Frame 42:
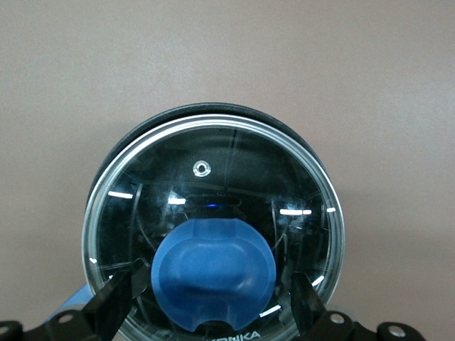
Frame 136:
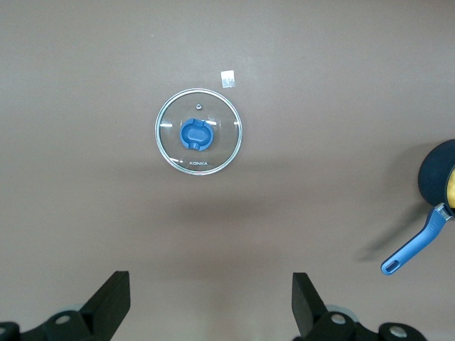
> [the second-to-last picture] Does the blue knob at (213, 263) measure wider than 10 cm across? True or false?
false
